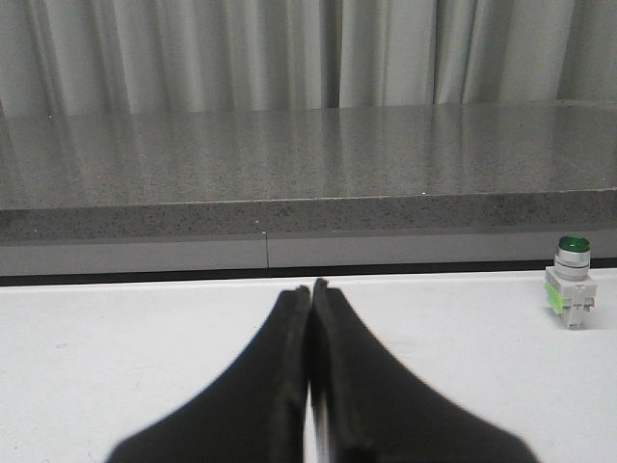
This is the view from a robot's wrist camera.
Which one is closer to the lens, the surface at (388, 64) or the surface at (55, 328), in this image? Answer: the surface at (55, 328)
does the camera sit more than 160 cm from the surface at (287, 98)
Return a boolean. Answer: false
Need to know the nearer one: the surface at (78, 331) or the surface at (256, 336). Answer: the surface at (256, 336)
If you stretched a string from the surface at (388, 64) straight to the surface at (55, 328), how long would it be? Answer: 86 cm
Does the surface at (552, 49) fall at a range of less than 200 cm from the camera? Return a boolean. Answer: true
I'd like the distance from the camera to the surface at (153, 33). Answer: 106 cm
